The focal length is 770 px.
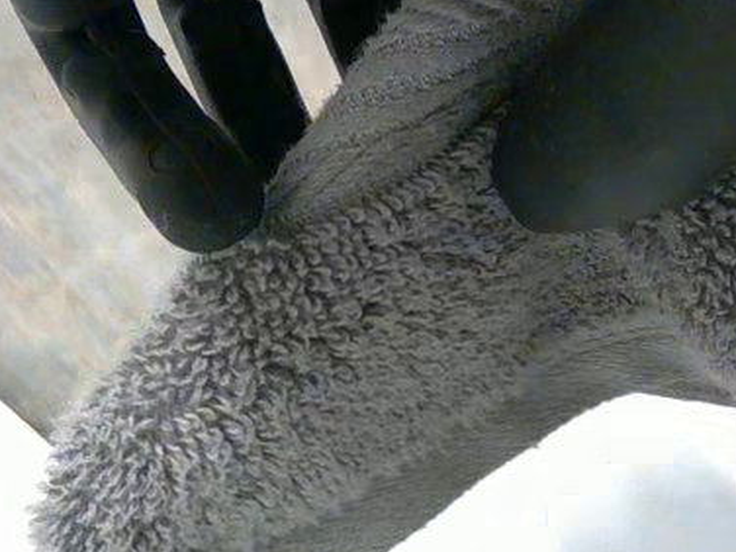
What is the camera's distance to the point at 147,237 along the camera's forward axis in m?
0.582

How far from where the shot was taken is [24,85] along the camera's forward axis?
54.2 centimetres

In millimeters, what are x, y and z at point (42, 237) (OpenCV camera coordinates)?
(-235, -28, 573)

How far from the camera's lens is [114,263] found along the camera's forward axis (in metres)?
0.584

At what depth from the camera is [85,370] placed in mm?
605

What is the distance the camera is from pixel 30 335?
59.2 cm

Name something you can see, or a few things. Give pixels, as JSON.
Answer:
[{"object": "towel", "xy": [384, 423]}]

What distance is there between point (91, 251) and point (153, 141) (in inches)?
19.63

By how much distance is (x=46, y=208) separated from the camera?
56.7 centimetres

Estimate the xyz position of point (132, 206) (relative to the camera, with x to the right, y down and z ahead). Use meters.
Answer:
(-0.172, -0.051, 0.574)

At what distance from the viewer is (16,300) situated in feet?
1.913

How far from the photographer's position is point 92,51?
119 millimetres
